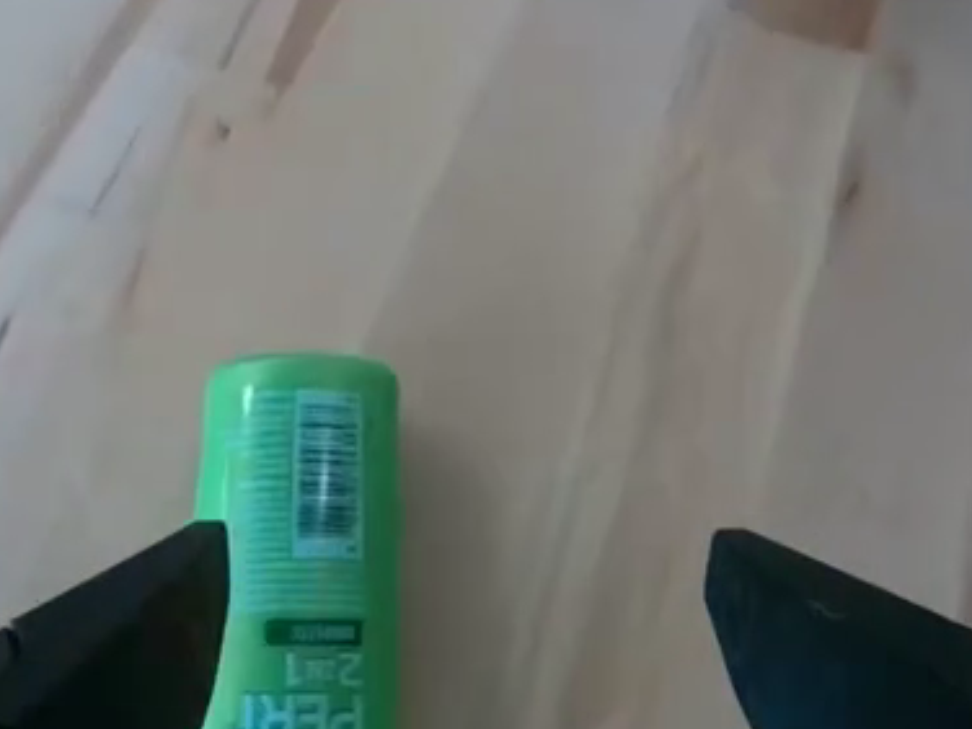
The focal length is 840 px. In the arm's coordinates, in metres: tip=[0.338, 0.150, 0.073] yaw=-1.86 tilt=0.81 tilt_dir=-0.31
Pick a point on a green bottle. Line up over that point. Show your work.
Green bottle: pixel (301, 582)
Spot straight below the gripper: (445, 667)
Offset right in the picture: about -0.026 m
Offset up in the picture: about 0.009 m
Picture right, in the arm's axes = (cos(yaw), sin(yaw)) = (cos(-1.86), sin(-1.86)) = (-0.285, -0.958)
Picture up, in the arm's axes = (-sin(yaw), cos(yaw)) = (0.958, -0.285)
Move = offset right * picture right + offset up * picture up = -0.026 * (-0.285, -0.958) + 0.009 * (0.958, -0.285) = (0.016, 0.022) m
Target = tip + move = (0.338, 0.150) + (0.016, 0.022) = (0.354, 0.172) m
Length of the move = sqrt(0.016^2 + 0.022^2) = 0.027 m
Lined up before moving (within 0.02 m)? 0.027 >= 0.02, so no
